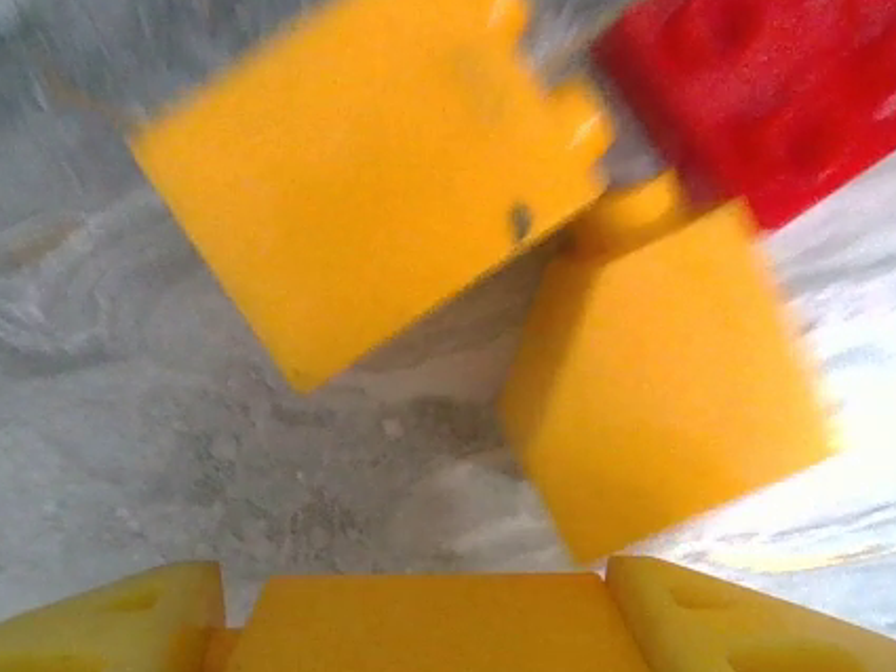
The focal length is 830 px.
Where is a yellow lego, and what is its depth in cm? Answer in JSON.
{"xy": [384, 150], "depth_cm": 8.4}
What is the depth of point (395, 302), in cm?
8.5
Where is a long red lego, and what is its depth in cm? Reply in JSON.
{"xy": [873, 3], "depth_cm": 9.3}
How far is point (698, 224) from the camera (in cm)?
8.5
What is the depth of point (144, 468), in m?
0.12
